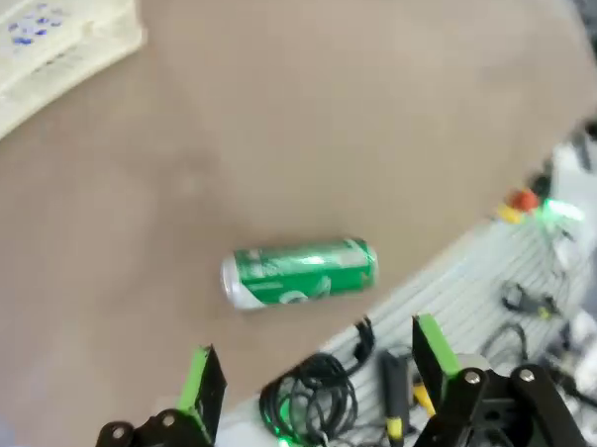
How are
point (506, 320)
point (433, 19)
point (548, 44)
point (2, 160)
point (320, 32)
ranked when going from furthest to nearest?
point (506, 320) → point (548, 44) → point (433, 19) → point (320, 32) → point (2, 160)

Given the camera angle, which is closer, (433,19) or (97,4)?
(97,4)

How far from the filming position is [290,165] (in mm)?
355

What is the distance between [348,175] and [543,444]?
332 millimetres

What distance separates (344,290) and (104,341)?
0.799ft

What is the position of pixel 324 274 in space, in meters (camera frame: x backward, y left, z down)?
(-0.313, -0.023, 0.045)

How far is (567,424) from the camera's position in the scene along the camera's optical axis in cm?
6.4

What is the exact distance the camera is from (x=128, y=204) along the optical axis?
1.004 feet

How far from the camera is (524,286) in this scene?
0.662 metres

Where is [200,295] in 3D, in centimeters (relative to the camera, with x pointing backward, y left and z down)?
(-33.5, 9.6, 6.9)

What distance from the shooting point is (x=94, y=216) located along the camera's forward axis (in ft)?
0.971

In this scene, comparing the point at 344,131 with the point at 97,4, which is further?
the point at 344,131

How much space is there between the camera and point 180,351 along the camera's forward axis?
1.091 feet

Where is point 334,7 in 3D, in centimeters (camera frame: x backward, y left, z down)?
(-35.7, -3.9, -24.8)

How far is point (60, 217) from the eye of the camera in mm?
284

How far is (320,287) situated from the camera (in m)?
0.315

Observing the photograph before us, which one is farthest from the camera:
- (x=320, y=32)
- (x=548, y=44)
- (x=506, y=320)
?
(x=506, y=320)

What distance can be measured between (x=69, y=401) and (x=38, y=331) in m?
0.085

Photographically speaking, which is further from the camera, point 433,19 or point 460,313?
point 460,313

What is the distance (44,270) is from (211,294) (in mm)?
172

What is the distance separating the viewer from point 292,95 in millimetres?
350

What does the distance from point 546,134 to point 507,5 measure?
0.777 feet

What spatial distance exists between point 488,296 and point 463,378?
2.068 ft
